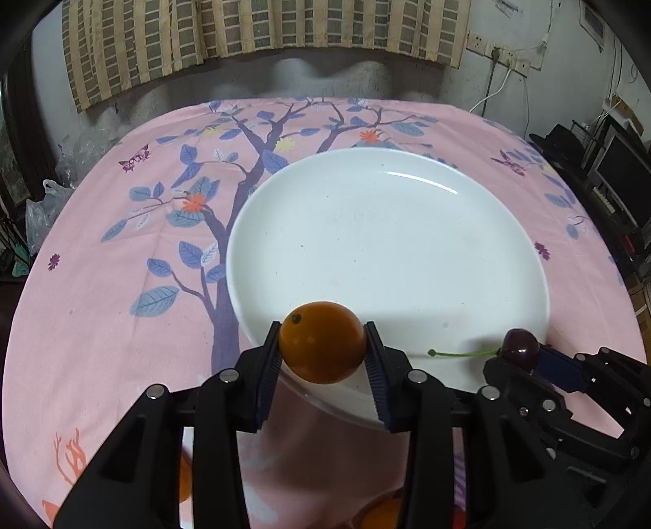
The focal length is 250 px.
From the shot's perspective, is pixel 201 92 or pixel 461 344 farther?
pixel 201 92

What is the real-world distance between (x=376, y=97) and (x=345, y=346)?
931 mm

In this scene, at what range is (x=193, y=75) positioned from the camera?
596 mm

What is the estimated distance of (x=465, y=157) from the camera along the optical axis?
0.979 ft

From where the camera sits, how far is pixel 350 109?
0.350 meters

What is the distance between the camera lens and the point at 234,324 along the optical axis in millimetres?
163

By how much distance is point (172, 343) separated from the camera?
0.151 meters

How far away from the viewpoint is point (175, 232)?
0.209m

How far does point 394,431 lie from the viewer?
2.55 inches

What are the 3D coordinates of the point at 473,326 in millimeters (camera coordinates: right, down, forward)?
(113, 44, 158)

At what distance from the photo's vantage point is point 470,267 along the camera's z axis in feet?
0.622

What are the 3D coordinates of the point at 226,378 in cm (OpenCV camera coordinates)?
(-3.2, 3.7, 7.5)

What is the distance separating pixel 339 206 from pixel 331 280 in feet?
0.257

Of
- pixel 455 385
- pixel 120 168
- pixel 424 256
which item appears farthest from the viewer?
pixel 120 168

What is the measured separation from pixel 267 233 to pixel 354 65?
0.814m

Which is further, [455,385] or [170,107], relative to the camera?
[170,107]

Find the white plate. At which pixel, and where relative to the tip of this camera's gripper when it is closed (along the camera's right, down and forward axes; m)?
(387, 236), offset (0.056, -0.062, 0.077)

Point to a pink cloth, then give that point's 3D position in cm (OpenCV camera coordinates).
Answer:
(122, 244), at (-20.6, -2.4, 19.7)

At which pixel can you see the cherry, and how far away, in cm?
(521, 348), 9.6 cm
